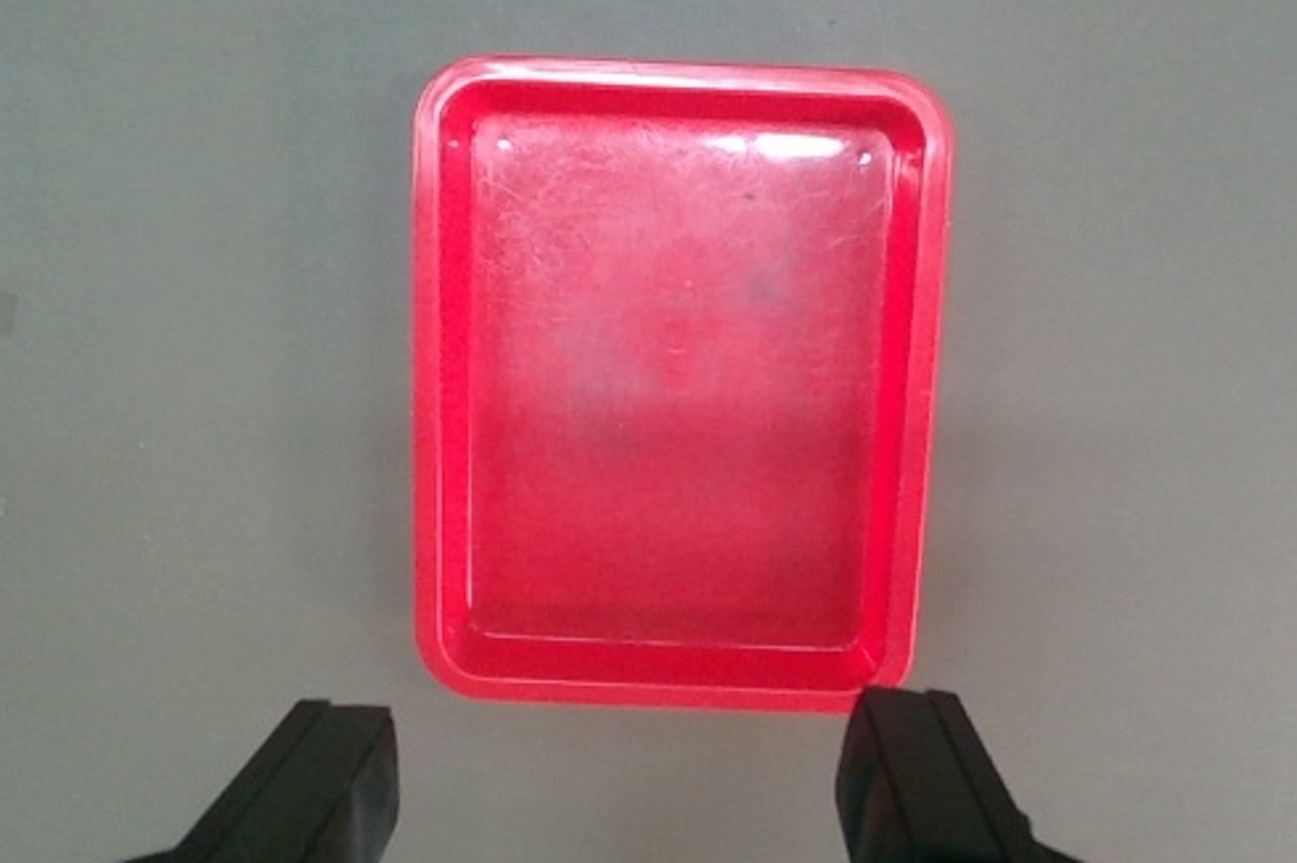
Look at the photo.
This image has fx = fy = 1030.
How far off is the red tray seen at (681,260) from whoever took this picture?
53.7cm
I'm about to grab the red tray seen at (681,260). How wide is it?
26.4cm
